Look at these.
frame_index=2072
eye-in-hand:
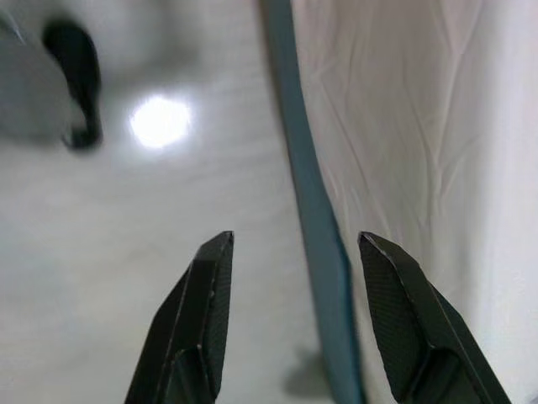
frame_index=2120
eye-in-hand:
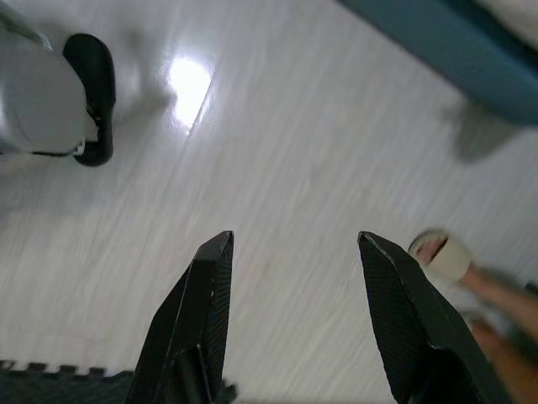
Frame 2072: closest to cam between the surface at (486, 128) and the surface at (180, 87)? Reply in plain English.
Of the surface at (486, 128) and the surface at (180, 87), the shallower in depth is the surface at (486, 128).
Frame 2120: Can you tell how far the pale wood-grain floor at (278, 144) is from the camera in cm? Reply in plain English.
The camera's distance to the pale wood-grain floor at (278, 144) comes out to 61.9 cm.
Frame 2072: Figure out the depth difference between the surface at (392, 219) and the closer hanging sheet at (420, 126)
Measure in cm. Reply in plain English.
The distance from the camera to the surface at (392, 219) exceeds that to the hanging sheet at (420, 126) by 7.3 cm.
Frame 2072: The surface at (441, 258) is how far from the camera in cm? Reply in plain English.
The camera is separated from the surface at (441, 258) by 31.5 cm.
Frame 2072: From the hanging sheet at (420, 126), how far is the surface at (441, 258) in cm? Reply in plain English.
Going straight from the hanging sheet at (420, 126) to the surface at (441, 258) covers 12.7 cm.
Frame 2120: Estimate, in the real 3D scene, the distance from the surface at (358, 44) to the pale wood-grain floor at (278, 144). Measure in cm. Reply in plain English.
The surface at (358, 44) and the pale wood-grain floor at (278, 144) are 22.4 cm apart.
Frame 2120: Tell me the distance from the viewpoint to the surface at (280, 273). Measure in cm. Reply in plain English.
The distance from the camera to the surface at (280, 273) is 70.8 cm.
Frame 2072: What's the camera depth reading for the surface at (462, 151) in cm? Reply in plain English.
The distance from the camera to the surface at (462, 151) is 26.4 cm.
